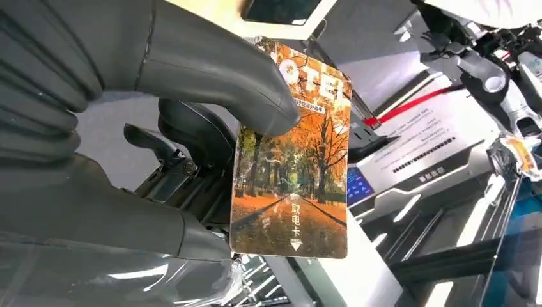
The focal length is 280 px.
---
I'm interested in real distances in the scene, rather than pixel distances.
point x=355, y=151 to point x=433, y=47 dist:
0.87 meters
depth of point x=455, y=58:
1.52 meters
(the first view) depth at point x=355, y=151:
1.31 meters
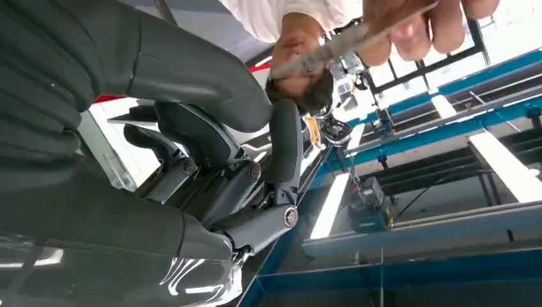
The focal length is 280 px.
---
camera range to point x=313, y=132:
2.13 meters
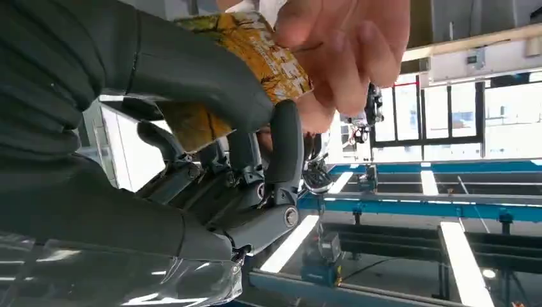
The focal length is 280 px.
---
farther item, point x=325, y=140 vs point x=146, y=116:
point x=325, y=140
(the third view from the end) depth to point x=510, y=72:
1.53 meters
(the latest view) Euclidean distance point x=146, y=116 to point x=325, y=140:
1.21 meters
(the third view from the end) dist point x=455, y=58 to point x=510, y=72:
0.32 meters
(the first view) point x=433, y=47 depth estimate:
1.60 meters
